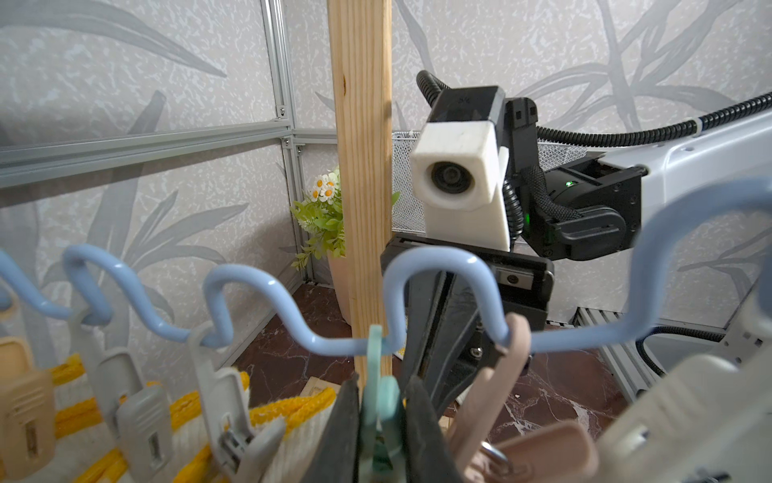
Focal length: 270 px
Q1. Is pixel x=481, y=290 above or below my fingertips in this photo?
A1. above

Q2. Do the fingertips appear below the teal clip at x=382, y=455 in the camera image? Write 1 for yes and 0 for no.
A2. 0

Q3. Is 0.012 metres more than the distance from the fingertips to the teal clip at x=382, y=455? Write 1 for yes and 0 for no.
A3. 0

